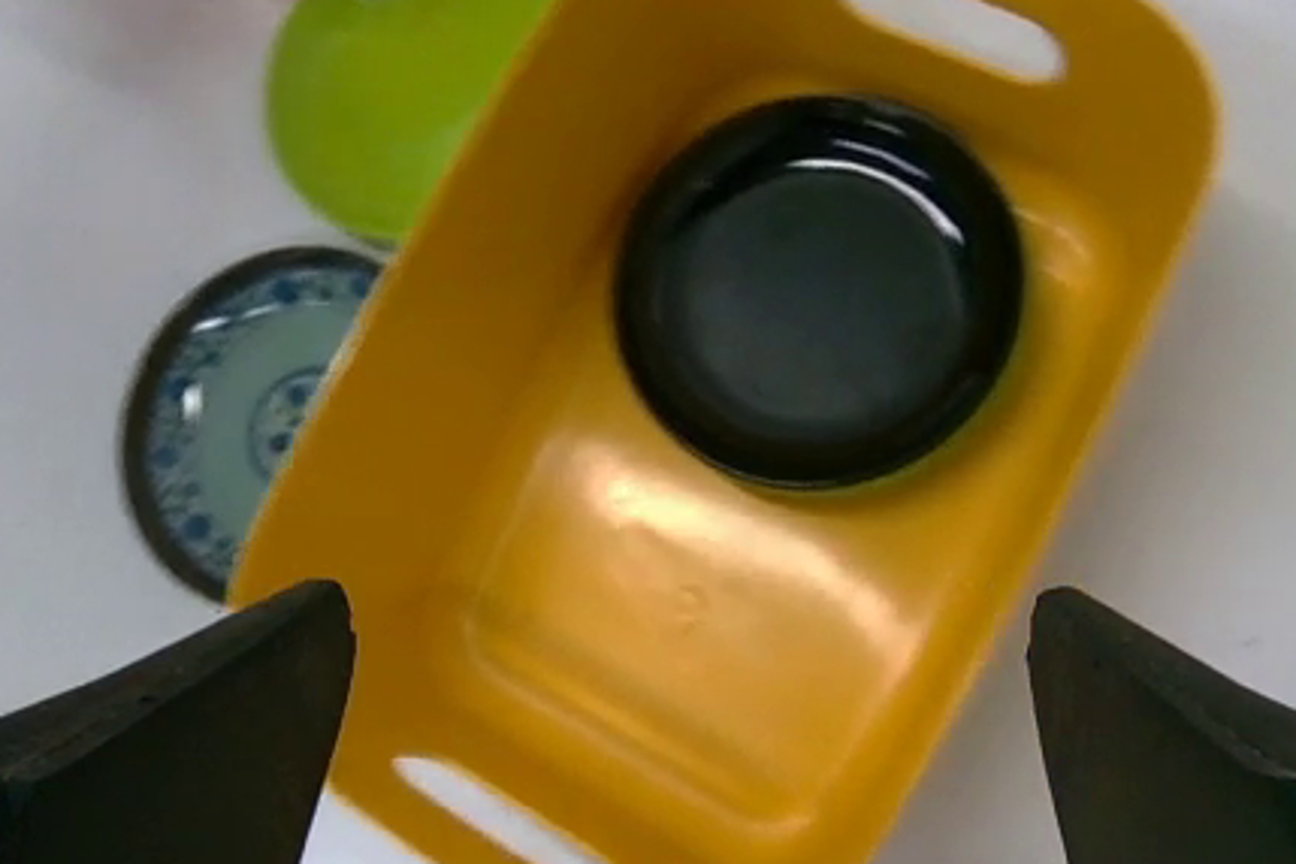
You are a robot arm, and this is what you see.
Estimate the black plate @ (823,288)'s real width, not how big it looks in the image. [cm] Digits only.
14.6
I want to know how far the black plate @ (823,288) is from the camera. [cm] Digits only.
43.7
